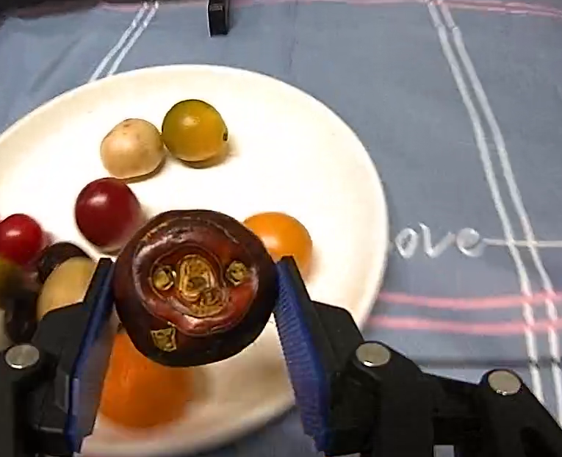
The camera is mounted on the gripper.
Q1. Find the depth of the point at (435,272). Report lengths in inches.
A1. 9.1 inches

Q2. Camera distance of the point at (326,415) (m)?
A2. 0.074 meters

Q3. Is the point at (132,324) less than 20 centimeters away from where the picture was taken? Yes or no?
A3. yes

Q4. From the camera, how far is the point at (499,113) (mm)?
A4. 297 millimeters

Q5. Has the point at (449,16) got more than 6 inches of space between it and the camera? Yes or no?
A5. yes

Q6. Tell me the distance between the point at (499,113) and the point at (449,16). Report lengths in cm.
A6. 13.9 centimeters

